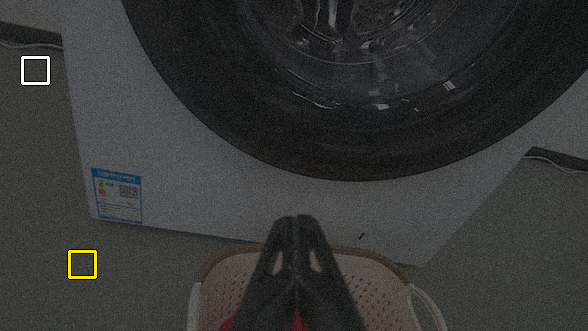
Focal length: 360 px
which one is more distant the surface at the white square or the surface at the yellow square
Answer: the surface at the white square
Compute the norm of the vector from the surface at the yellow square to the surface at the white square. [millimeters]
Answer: approx. 560 mm
